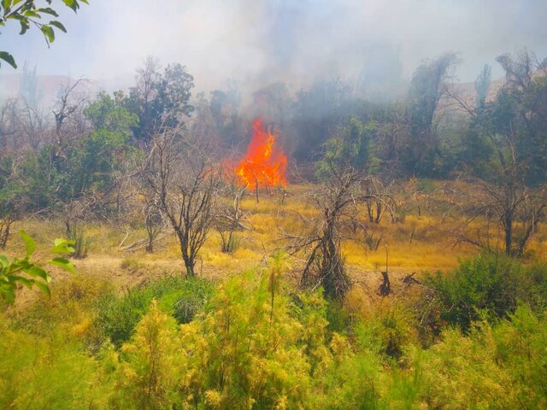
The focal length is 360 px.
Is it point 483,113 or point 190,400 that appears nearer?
point 190,400

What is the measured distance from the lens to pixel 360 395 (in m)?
3.47

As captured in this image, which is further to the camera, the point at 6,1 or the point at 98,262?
the point at 98,262

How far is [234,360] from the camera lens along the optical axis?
3.13 meters

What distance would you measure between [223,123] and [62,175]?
2665cm

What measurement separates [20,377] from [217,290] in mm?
1730

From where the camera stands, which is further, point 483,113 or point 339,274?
point 483,113

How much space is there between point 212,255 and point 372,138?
22.2 m

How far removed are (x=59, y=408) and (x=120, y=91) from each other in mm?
31319

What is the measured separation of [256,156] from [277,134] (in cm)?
598

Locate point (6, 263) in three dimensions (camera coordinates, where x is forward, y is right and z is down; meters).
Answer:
(1.48, -1.11, 0.24)

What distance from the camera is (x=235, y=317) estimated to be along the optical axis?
3139 millimetres

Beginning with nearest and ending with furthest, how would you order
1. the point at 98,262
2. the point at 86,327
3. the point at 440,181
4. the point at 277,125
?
the point at 86,327
the point at 98,262
the point at 440,181
the point at 277,125

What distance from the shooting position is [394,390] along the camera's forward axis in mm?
3318

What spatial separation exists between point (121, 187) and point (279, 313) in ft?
47.7

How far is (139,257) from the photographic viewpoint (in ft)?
37.9

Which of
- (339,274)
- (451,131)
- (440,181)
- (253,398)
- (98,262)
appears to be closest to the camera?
(253,398)

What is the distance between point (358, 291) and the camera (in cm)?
897

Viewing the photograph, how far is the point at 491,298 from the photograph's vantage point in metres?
7.57

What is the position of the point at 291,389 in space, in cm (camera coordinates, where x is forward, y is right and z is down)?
(306, 15, 159)

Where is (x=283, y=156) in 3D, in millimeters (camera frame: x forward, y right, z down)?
(38219, 1058, -5199)

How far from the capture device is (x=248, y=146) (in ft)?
130

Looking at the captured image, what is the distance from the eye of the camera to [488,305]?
7.44 meters
